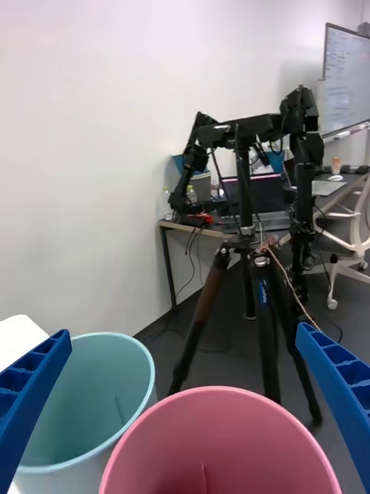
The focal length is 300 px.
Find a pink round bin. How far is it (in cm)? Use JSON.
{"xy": [220, 440], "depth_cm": 28.9}
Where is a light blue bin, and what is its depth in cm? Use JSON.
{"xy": [100, 388], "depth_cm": 39.9}
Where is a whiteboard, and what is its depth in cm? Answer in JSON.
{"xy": [344, 95], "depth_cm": 307.6}
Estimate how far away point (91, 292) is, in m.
1.64
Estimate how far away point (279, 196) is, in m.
1.72
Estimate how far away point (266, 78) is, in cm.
239.4
